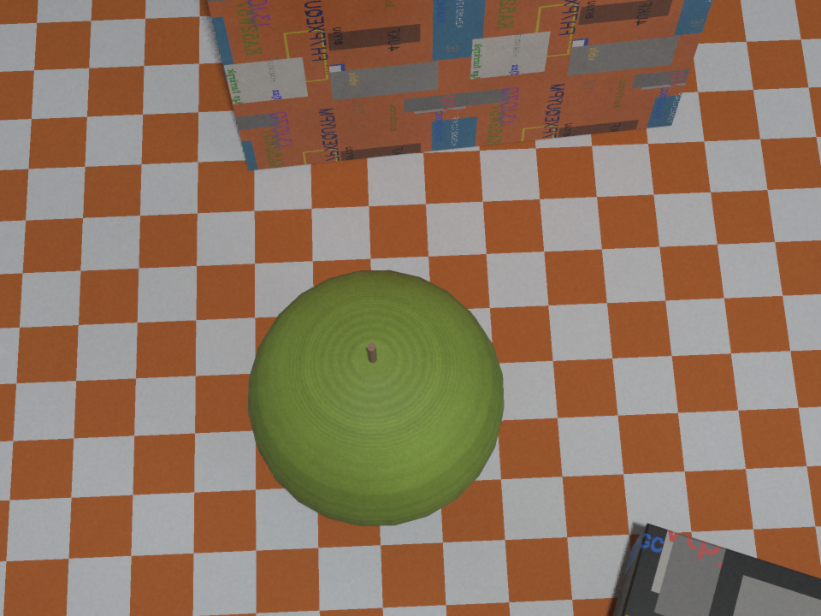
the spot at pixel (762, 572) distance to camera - 0.442 metres
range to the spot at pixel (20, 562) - 0.481 metres
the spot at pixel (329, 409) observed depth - 0.426 metres
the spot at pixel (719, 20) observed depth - 0.552 metres
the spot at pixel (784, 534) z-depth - 0.482 metres
